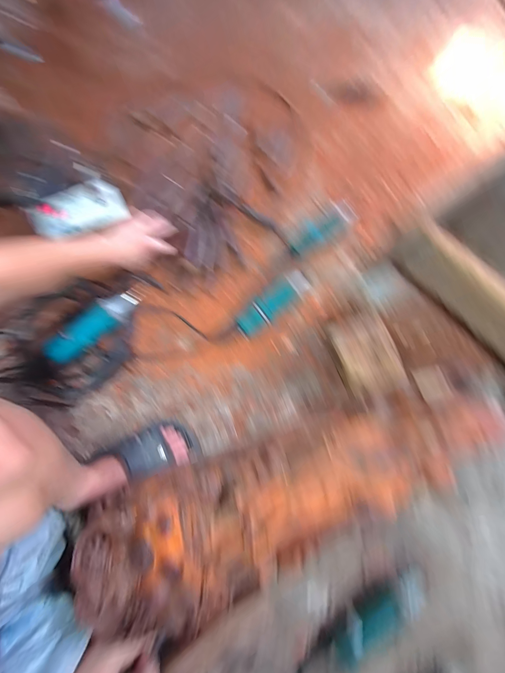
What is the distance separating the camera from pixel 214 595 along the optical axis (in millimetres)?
322

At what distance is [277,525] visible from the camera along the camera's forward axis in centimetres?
34.4

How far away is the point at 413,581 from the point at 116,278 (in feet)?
2.642

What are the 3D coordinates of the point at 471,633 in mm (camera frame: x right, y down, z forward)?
(364, 492, 441)

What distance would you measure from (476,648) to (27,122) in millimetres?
1383

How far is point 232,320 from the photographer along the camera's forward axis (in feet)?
1.920

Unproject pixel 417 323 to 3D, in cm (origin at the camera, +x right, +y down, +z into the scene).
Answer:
(36.5, -2.8, 58.8)

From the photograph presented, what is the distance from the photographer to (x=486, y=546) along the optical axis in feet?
1.583

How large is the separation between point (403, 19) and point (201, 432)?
4.402 feet

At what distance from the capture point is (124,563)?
0.326 meters

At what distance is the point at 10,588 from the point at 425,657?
2.057 ft

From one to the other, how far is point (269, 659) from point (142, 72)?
59.06 inches

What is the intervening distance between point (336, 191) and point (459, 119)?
41.1 cm

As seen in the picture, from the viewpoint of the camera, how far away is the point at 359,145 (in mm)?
770

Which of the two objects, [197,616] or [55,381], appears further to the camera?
[55,381]

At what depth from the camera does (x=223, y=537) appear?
0.356m

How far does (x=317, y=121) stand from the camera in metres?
0.764

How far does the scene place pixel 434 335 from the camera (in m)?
0.572

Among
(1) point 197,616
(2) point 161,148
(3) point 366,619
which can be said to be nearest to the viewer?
(1) point 197,616

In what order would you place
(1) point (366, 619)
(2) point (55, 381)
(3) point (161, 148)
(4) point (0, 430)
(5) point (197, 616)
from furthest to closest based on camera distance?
1. (3) point (161, 148)
2. (2) point (55, 381)
3. (1) point (366, 619)
4. (5) point (197, 616)
5. (4) point (0, 430)

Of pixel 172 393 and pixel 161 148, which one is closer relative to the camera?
pixel 172 393

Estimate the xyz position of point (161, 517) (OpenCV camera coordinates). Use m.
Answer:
(-0.116, 0.231, 0.339)

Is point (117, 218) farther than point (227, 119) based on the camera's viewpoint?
No
